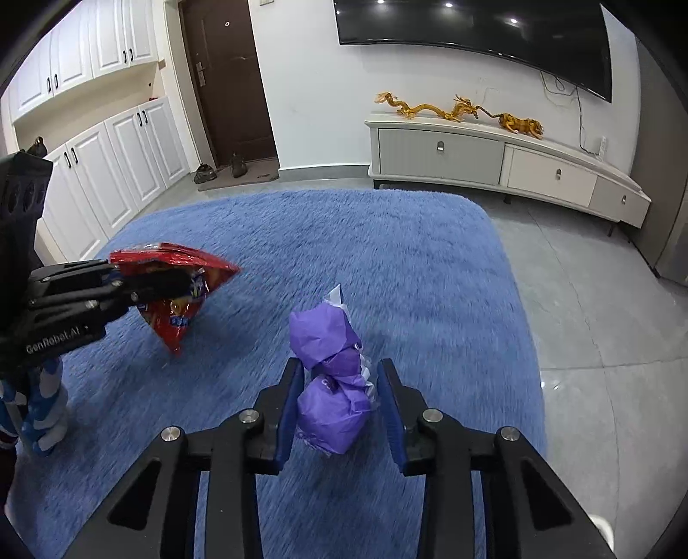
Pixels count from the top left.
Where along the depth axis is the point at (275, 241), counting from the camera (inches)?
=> 9.0 inches.
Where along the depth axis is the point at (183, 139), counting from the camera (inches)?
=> 67.4 inches.
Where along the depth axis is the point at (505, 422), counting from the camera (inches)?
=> 4.1 inches.
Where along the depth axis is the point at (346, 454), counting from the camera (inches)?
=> 4.2 inches.
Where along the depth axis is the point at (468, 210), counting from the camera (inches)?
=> 9.4 inches.
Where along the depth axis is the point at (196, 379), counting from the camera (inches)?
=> 5.6 inches.
